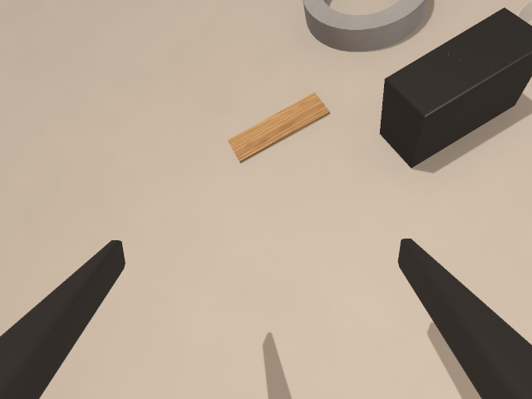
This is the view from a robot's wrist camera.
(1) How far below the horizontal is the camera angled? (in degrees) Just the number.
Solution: 62
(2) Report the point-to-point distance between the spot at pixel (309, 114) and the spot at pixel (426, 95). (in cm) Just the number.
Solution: 10.5
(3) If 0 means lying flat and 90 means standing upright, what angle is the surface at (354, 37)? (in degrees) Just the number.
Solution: 90
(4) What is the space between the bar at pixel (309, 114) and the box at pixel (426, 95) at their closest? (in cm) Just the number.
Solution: 4.4
